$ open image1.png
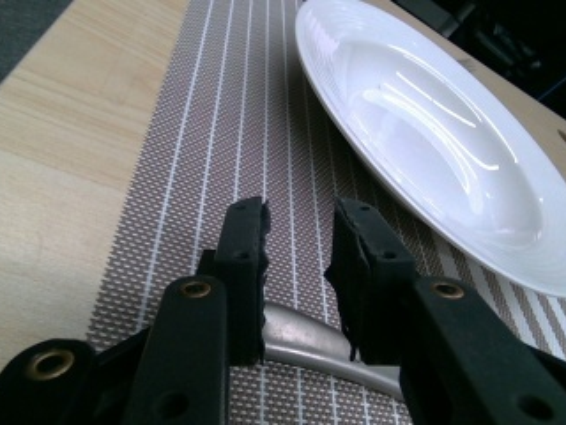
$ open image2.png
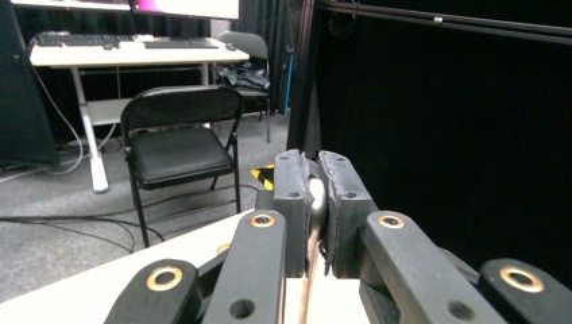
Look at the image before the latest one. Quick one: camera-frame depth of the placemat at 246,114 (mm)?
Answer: 183 mm
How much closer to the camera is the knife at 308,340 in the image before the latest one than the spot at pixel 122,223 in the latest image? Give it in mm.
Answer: 1388 mm
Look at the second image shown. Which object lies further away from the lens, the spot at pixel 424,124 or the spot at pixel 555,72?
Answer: the spot at pixel 424,124
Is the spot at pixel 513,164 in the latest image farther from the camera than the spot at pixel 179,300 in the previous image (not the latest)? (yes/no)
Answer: yes
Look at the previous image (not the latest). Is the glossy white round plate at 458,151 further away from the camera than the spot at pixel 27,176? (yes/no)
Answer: yes
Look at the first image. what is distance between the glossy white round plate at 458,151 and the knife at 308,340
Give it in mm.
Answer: 221 mm
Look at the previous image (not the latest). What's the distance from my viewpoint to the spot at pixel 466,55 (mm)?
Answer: 506 mm
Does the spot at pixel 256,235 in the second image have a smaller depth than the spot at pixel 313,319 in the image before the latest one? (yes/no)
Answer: yes
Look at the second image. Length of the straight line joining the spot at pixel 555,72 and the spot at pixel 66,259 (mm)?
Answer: 1918 mm
